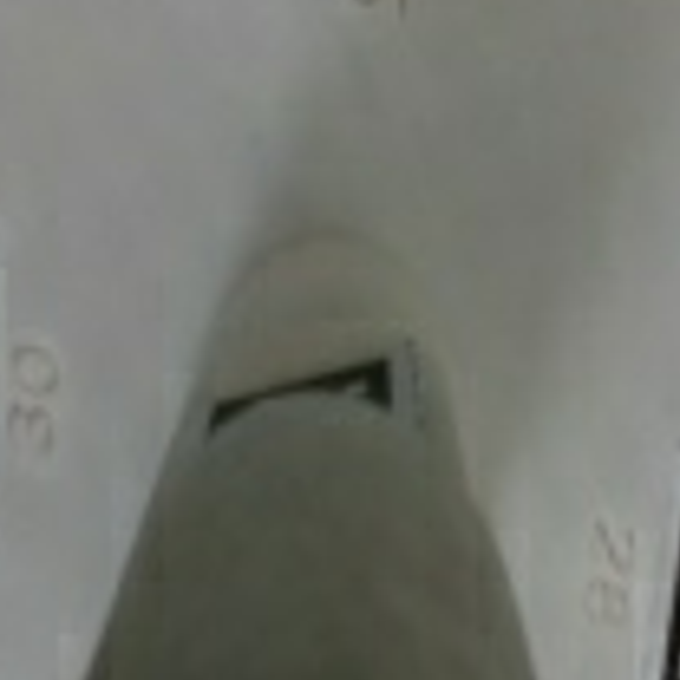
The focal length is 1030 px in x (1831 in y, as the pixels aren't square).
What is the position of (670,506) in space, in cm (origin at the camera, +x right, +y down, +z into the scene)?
(4.8, 1.4, 14.8)

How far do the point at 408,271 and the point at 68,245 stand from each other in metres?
0.047

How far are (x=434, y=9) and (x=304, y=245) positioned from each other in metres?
0.026

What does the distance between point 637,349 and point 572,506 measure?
1.6cm

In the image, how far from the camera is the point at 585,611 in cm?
15.0

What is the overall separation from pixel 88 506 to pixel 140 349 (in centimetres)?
1.5

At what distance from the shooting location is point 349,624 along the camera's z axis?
7.2cm

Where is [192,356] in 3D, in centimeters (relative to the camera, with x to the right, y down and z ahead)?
(-2.1, 0.1, 14.7)

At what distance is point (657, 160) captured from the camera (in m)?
0.143

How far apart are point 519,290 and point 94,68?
0.201ft

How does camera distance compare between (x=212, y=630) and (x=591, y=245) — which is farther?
(x=591, y=245)

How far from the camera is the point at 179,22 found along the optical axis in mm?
141

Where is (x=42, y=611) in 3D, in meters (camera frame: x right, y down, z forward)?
(-0.043, 0.022, 0.152)

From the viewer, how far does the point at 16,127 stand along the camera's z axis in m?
0.143

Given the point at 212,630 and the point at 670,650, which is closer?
the point at 212,630

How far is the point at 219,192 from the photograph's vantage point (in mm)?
144

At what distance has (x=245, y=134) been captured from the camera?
0.143m

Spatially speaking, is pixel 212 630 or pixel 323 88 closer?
pixel 212 630

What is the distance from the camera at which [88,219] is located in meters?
0.145

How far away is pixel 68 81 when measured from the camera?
0.467ft
